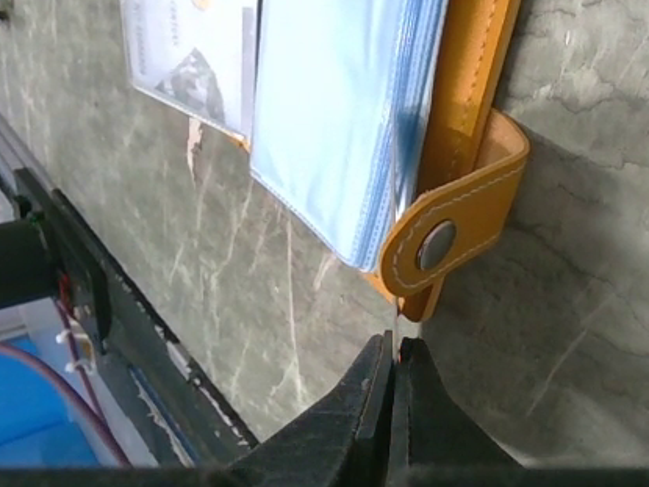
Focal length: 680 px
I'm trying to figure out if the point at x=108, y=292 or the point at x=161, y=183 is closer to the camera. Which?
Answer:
point at x=161, y=183
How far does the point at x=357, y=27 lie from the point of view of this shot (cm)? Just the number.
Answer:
15.2
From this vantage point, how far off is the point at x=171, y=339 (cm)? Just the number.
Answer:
39.1
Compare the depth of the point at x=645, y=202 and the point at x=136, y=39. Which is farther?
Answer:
point at x=136, y=39
